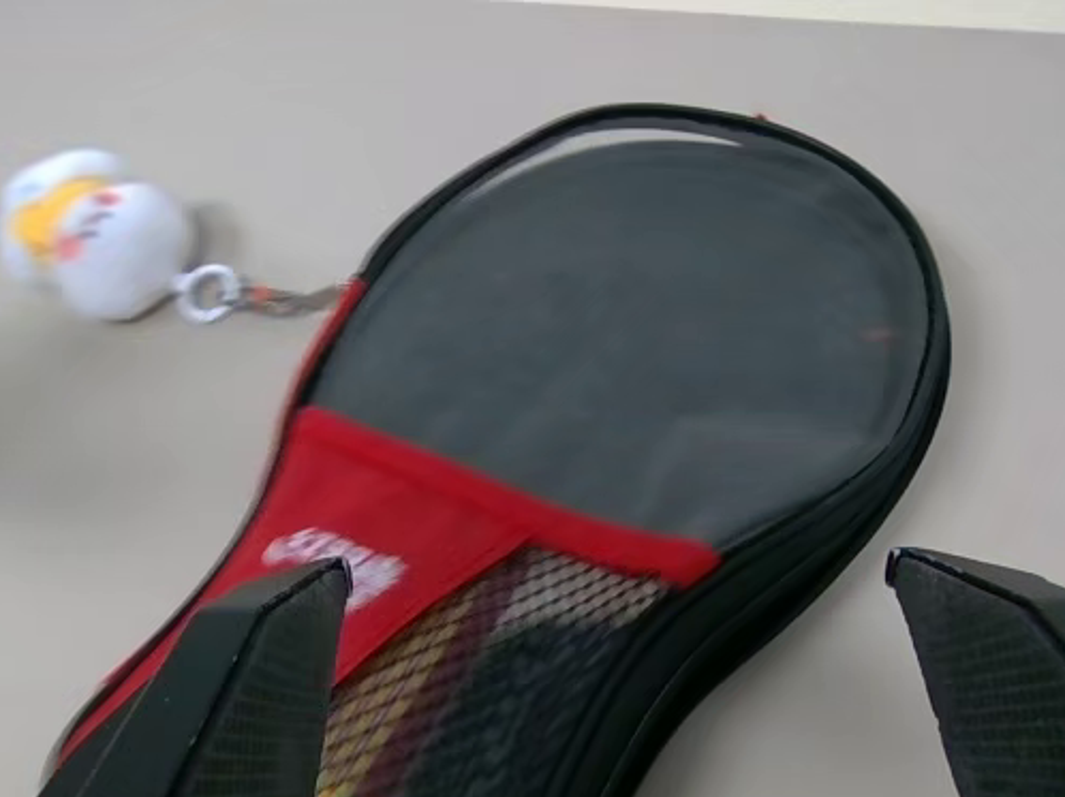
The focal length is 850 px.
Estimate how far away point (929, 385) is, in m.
0.231
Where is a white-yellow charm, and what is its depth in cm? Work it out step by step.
Position in the image: (93, 233)
Edges: (8, 186), (176, 278)
Apparent size = √((176 − 8)² + (278 − 186)²) = 192 px
Physical size ≈ 6.4 cm
Distance from the camera = focal length × physical size ÷ apparent size = 850 × 6.4 ÷ 192 = 28.3 cm
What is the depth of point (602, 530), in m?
0.214
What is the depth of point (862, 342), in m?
0.239
